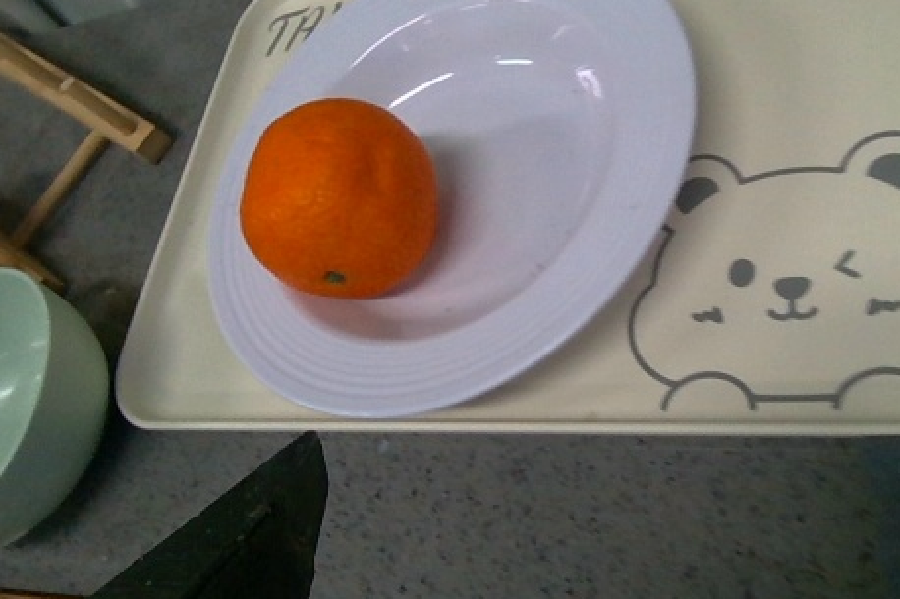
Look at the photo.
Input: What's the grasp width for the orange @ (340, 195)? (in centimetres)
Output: 7.2 centimetres.
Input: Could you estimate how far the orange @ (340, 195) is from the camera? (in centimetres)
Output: 27.9 centimetres.
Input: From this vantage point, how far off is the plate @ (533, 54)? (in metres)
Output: 0.358 metres.
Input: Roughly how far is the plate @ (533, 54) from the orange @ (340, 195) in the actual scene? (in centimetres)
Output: 12.6 centimetres.
